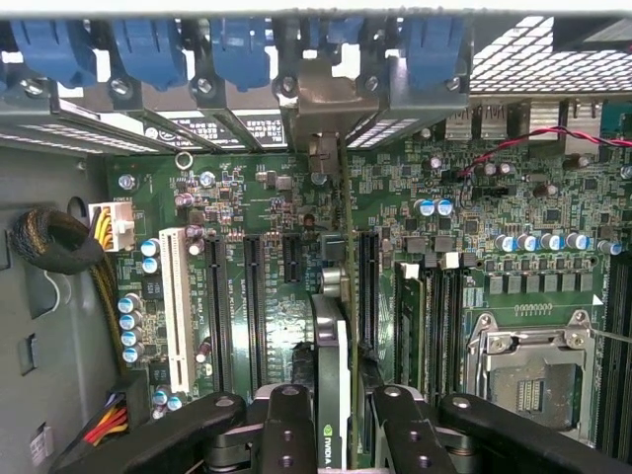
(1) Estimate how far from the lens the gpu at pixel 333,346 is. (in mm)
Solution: about 126 millimetres
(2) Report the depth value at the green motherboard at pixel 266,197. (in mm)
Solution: about 206 millimetres
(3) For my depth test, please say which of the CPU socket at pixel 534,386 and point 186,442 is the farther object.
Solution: the CPU socket at pixel 534,386
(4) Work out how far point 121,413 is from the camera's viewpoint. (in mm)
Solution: about 192 millimetres
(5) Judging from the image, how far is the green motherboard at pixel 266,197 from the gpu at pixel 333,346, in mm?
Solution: about 103 millimetres
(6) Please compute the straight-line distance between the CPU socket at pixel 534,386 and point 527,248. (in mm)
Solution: about 83 millimetres
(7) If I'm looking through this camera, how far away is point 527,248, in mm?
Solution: about 211 millimetres
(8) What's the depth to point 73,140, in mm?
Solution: about 139 millimetres
